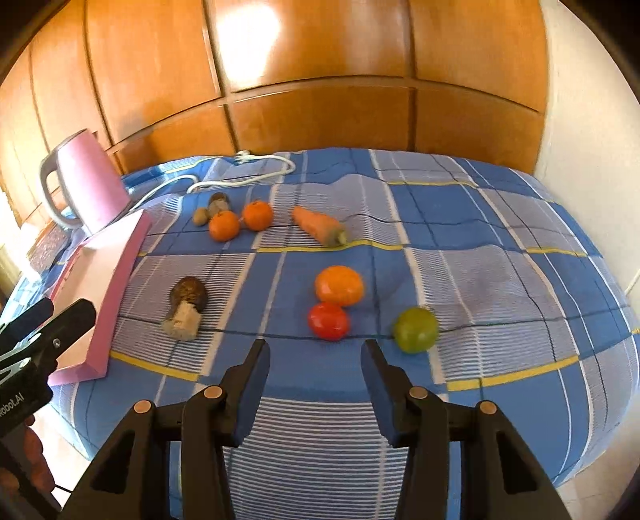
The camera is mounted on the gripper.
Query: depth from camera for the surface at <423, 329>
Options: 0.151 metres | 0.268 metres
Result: 0.151 metres
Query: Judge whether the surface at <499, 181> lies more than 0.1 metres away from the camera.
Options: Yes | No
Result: Yes
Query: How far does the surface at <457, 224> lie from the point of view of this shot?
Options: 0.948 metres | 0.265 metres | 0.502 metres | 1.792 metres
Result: 0.265 metres
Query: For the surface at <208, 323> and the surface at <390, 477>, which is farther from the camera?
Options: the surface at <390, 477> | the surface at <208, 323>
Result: the surface at <208, 323>
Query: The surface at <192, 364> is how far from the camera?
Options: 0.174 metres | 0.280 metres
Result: 0.174 metres
